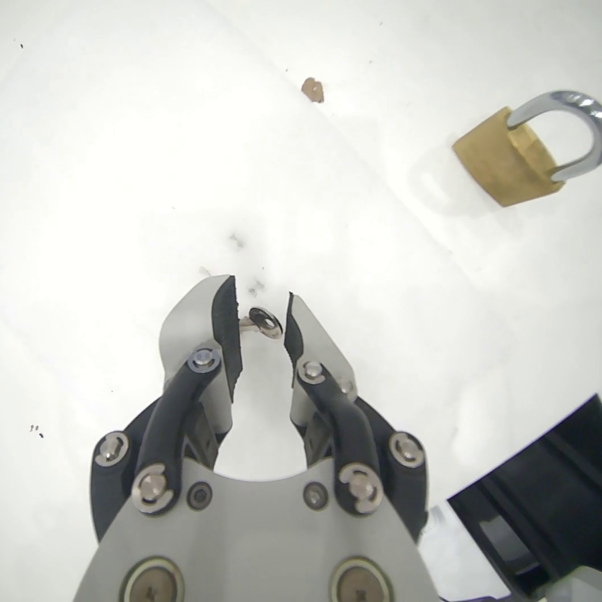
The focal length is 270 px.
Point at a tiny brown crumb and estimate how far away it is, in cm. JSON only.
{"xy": [312, 90], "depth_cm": 14.0}
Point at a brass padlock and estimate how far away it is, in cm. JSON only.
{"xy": [509, 165], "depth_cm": 12.0}
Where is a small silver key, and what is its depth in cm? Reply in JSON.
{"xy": [265, 322], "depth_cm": 14.3}
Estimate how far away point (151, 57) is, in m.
0.138
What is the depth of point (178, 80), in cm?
13.9
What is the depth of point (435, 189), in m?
0.144
